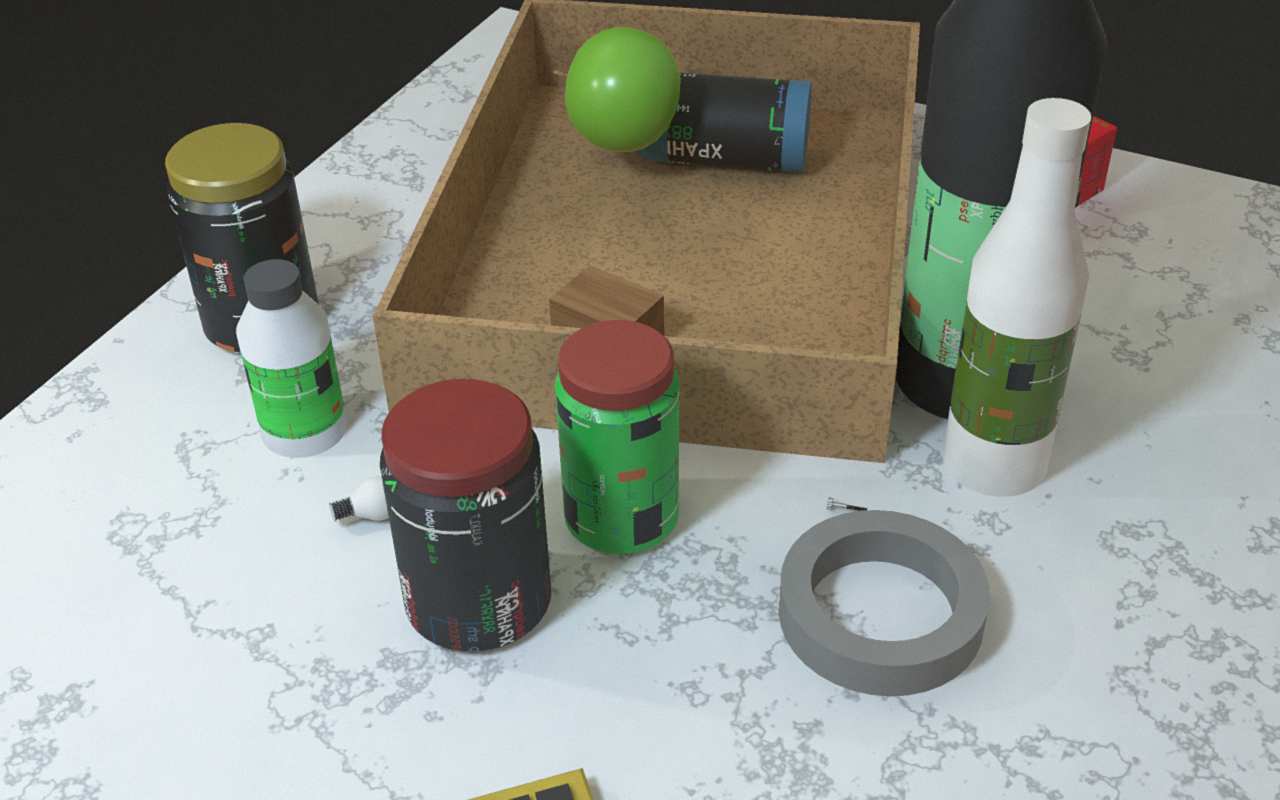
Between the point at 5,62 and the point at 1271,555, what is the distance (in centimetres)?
255.2

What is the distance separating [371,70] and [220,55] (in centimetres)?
28.9

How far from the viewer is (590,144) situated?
3.808 feet

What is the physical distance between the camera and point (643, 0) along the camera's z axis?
2.93m

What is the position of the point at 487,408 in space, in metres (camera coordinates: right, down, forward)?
(-0.074, 0.004, 0.748)

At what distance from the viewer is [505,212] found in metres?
1.09

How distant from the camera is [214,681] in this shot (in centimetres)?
78.6

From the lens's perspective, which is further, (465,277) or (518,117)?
(518,117)

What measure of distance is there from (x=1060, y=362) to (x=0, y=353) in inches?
68.81

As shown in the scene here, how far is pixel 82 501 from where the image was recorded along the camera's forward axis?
886mm

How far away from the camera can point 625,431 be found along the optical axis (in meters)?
0.78

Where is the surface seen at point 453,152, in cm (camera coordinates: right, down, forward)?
(-12.3, -16.4, 102.1)

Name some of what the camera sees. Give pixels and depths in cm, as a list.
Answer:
- bulb (362,502): 85.5 cm
- jar (618,436): 78.3 cm

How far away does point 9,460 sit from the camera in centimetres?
91.3

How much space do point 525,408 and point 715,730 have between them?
18.4 centimetres

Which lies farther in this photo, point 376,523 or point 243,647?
point 376,523

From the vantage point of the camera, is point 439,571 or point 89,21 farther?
point 89,21

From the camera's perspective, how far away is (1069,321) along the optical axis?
801mm
